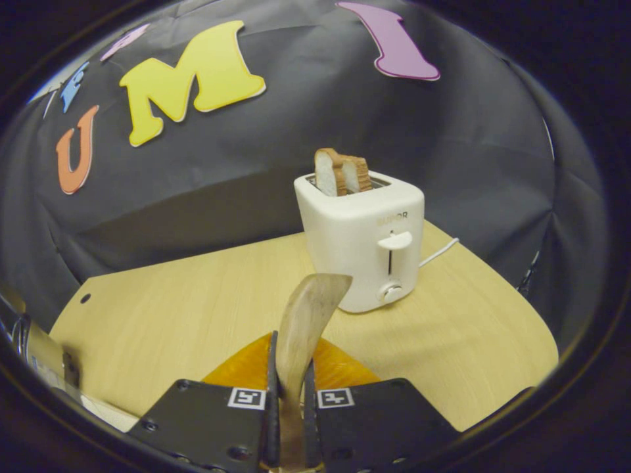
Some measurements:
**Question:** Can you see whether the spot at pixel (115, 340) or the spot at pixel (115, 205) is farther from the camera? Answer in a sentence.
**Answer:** The spot at pixel (115, 205) is the more distant one.

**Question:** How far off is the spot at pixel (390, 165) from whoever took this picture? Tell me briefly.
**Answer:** Maybe 0.439 m.

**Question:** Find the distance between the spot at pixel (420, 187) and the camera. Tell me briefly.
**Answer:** Estimated at 0.468 m.

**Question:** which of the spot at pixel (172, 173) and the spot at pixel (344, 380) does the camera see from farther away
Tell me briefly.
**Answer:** The spot at pixel (172, 173).

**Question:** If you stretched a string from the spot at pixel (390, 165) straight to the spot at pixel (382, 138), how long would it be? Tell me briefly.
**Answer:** Around 0.071 m.

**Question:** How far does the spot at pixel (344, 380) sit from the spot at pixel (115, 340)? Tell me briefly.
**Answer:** About 0.443 m.

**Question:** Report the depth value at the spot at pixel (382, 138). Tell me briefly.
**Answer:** Looks like 0.401 m.

